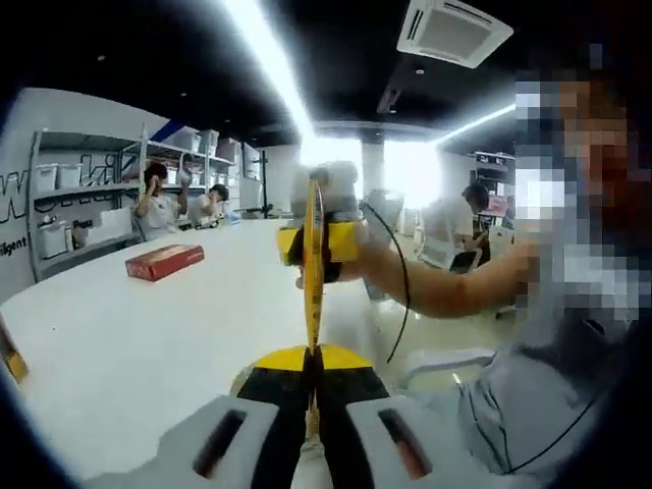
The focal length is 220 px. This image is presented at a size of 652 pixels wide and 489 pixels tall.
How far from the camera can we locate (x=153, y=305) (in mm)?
330

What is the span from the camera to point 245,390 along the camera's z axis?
0.216ft

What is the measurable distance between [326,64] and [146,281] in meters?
3.038

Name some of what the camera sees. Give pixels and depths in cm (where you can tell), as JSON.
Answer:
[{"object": "grey shirt", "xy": [540, 408]}, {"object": "yellow coffee pouch", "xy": [313, 267], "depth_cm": 11.4}, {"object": "white tabletop", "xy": [132, 336]}]

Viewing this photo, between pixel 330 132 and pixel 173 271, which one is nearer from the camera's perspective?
pixel 173 271

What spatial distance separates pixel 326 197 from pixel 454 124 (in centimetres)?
504.4

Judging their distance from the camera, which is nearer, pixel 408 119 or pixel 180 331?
pixel 180 331

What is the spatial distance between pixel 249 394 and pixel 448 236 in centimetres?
185.2

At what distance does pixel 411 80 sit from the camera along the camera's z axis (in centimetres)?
223.0

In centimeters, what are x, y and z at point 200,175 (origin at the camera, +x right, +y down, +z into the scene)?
(-211.9, -125.4, 322.7)

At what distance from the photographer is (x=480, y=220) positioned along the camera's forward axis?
3015 mm

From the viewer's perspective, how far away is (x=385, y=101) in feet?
10.106

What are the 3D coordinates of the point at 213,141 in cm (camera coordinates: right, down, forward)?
(-206.2, -203.6, 342.0)

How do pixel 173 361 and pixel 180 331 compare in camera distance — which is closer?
pixel 173 361

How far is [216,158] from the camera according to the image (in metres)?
3.570

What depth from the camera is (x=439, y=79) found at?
1.984m

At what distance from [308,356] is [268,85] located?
3.600 m

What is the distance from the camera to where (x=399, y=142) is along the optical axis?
4.656m
